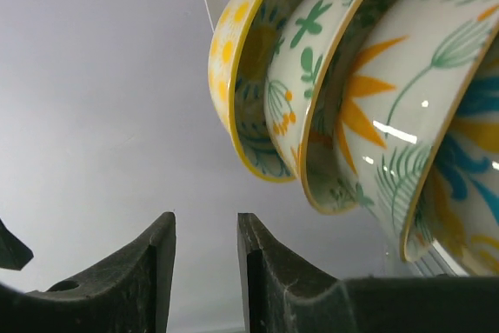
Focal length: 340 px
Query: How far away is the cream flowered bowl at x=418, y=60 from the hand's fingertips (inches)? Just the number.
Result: 3.8
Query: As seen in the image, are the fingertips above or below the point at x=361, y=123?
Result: below
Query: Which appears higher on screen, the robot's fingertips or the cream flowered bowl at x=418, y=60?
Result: the cream flowered bowl at x=418, y=60
